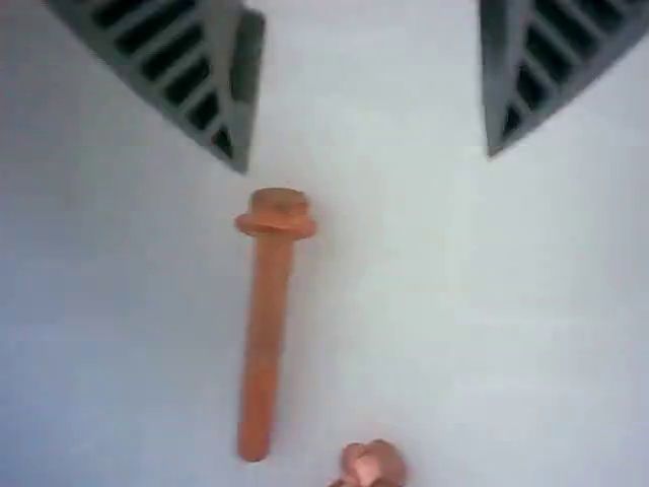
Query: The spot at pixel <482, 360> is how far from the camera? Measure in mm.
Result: Around 245 mm
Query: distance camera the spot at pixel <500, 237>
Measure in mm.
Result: Around 258 mm
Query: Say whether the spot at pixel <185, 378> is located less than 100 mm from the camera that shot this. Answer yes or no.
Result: No
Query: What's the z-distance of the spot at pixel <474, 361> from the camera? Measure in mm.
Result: Around 244 mm
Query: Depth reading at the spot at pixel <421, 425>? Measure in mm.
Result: Around 237 mm
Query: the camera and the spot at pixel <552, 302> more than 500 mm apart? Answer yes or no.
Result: No
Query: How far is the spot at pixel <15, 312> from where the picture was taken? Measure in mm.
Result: Around 241 mm
